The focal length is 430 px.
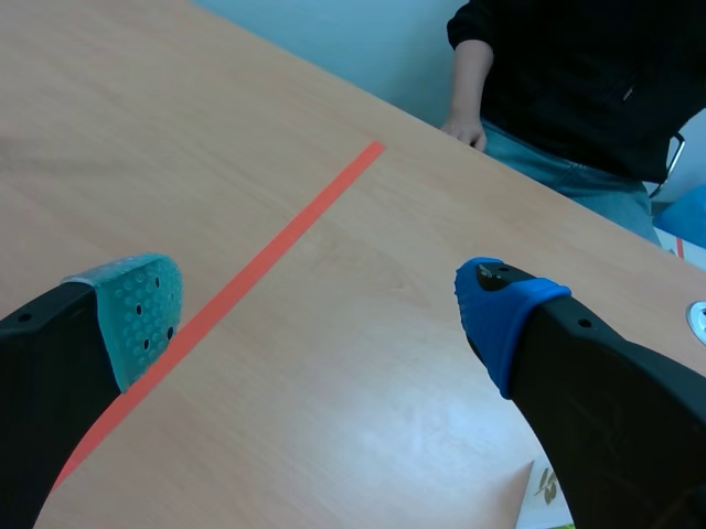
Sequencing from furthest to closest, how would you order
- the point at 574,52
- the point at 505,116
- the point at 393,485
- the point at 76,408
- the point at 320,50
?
the point at 320,50 → the point at 505,116 → the point at 574,52 → the point at 393,485 → the point at 76,408

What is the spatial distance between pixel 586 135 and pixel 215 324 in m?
0.726

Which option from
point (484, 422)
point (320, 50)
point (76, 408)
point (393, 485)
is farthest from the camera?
point (320, 50)

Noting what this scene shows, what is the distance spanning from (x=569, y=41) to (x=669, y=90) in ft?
0.615

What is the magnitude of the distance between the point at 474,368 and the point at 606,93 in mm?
600

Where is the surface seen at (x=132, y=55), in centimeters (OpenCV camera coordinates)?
(-30.8, -28.2, 58.1)

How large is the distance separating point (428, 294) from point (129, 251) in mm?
293

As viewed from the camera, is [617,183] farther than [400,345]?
Yes

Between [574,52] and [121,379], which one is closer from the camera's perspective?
[121,379]

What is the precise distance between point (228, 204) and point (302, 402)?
0.744 ft

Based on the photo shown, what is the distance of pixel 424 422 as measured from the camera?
364 millimetres

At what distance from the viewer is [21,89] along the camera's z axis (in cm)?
50.1

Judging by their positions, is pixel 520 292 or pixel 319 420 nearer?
pixel 520 292

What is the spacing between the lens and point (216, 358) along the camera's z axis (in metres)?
0.360

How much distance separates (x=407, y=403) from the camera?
0.371m

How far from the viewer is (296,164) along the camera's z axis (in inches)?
20.37

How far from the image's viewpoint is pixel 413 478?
336mm

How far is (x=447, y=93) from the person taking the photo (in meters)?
1.056

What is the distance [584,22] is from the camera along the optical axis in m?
0.687

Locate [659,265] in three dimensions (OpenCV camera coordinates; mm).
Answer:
(384, 4, 548)

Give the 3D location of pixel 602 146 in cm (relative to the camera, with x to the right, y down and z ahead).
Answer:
(44.4, -21.2, 78.1)

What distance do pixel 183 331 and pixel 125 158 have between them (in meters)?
0.228

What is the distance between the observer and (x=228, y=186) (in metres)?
0.474
